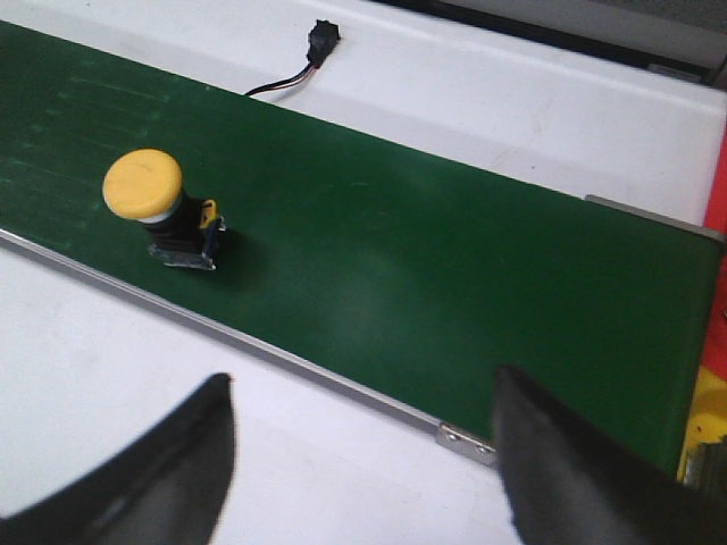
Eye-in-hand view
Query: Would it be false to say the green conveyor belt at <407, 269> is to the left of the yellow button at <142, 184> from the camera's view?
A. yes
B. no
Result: A
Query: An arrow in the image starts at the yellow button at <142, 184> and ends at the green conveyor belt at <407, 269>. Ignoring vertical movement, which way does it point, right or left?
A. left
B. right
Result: B
